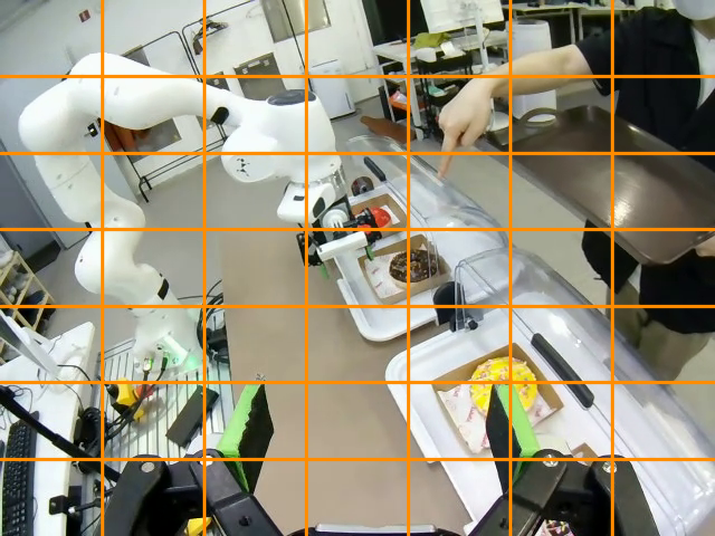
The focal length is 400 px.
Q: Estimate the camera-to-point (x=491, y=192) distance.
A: 2.37 m
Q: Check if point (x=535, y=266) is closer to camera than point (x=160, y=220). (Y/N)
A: Y
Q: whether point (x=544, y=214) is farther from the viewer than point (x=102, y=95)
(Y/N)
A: Y
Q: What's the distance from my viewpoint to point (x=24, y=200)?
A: 2.85 m
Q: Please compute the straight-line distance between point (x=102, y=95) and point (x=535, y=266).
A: 0.74 m
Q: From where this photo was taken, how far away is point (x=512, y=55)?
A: 2.64 m
